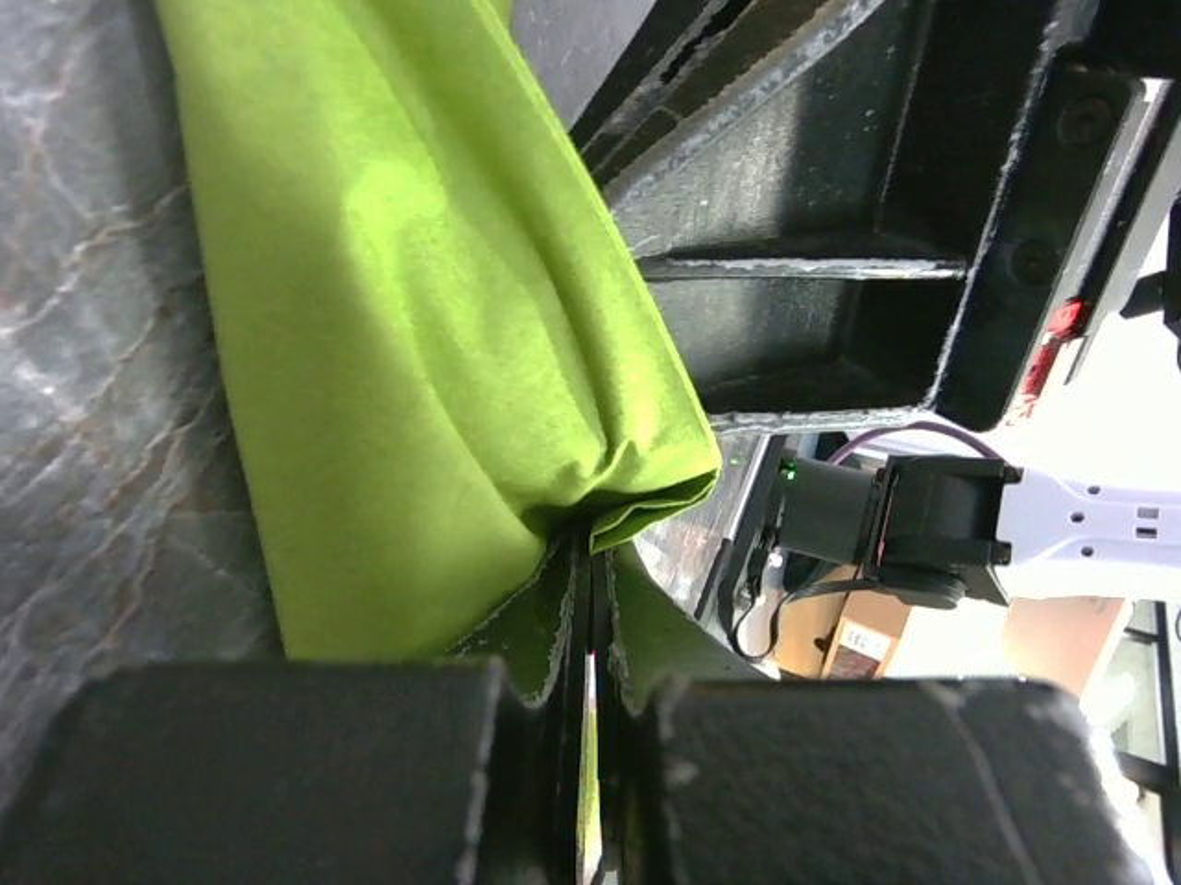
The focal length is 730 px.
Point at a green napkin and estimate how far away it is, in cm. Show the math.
Position in the image: (456, 382)
Edge pixels: (219, 344), (627, 249)
Apparent size = √((627 - 219)² + (344 - 249)²) = 419 px
Real size ≈ 4.5 cm
Distance = focal length × real size / apparent size = 730 × 4.5 / 419 = 7.8 cm
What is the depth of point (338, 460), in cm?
7.8
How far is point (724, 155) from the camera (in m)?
0.09
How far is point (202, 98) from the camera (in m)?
0.06
